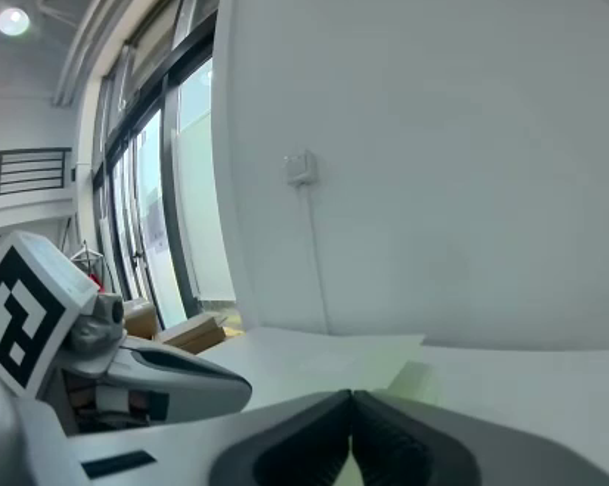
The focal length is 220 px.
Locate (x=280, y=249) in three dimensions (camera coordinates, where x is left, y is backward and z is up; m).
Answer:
(0.077, -0.733, -0.021)

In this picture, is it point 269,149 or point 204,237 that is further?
point 204,237

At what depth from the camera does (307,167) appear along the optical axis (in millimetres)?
637

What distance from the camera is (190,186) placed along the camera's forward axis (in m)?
1.580

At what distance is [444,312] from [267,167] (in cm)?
69.0

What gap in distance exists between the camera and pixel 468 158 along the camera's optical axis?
42.2 cm

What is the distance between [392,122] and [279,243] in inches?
19.06

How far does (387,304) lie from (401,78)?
610mm

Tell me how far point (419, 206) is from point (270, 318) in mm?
624

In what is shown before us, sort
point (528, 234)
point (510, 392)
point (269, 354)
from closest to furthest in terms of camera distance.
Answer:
1. point (510, 392)
2. point (528, 234)
3. point (269, 354)

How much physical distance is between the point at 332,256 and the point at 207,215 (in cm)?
114.5

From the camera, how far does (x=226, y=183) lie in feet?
2.717

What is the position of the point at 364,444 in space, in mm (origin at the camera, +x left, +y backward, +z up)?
(-23, -73, -91)

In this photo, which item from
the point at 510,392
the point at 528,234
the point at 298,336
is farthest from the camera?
the point at 298,336

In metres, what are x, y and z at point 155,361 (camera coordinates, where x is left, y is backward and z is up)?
(0.119, -0.146, -0.084)

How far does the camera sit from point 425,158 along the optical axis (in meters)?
0.478

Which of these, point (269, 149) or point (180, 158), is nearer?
point (269, 149)

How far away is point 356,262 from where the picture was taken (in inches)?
23.47

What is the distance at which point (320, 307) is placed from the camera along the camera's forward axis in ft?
2.199

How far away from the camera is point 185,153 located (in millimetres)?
1613

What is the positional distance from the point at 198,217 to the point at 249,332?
3.520 ft

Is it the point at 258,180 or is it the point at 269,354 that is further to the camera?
the point at 258,180

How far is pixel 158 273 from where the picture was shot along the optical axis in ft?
6.479
